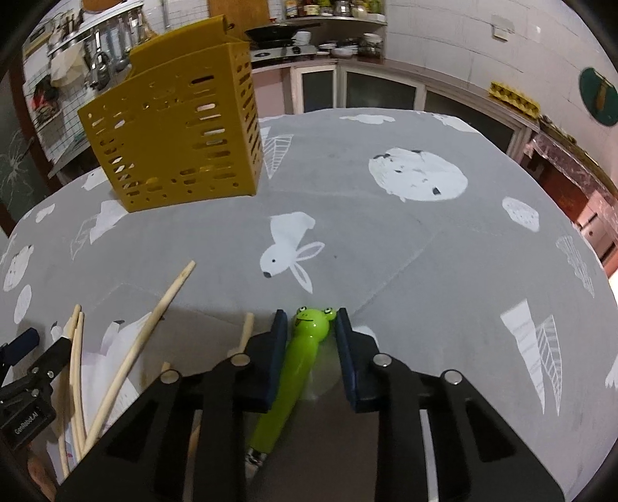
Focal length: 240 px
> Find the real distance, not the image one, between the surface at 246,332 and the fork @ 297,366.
1.4 in
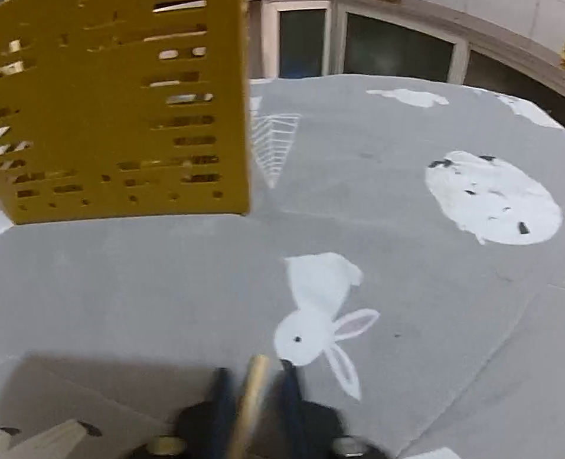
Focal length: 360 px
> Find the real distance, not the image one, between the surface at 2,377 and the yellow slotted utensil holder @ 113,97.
5.1 in
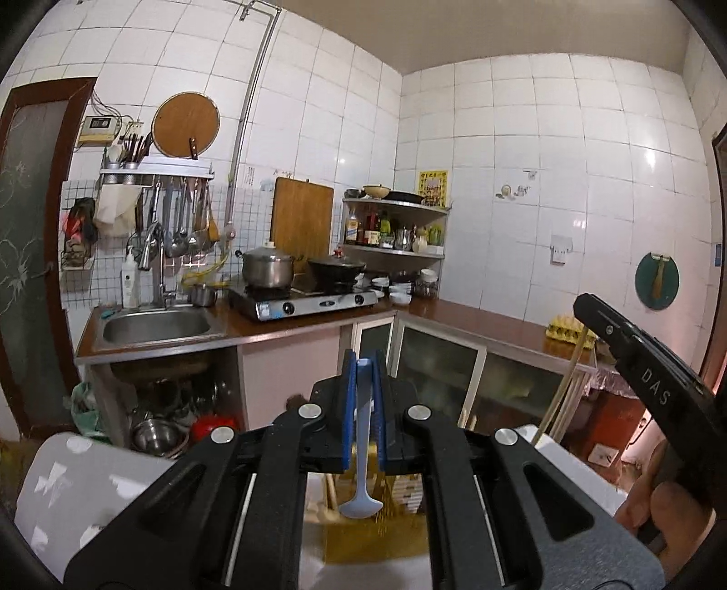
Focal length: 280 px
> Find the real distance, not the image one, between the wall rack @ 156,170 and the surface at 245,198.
21.2 in
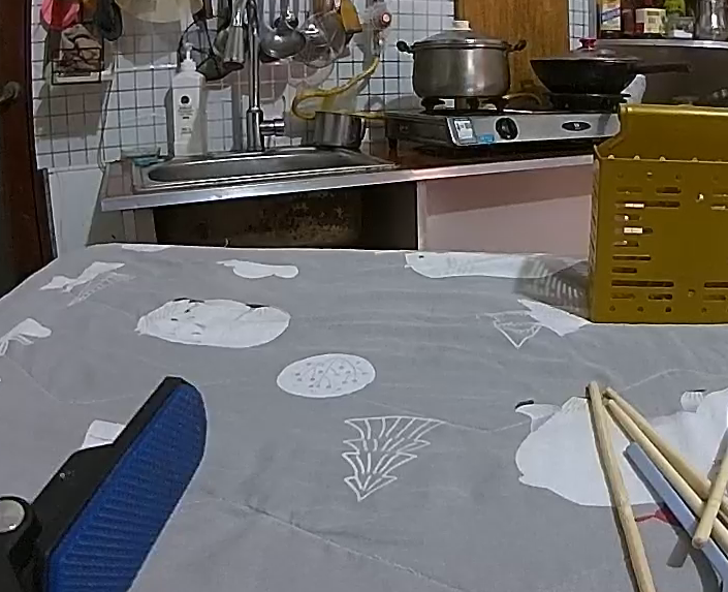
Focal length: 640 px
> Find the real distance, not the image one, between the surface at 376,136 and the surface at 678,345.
55.8 in
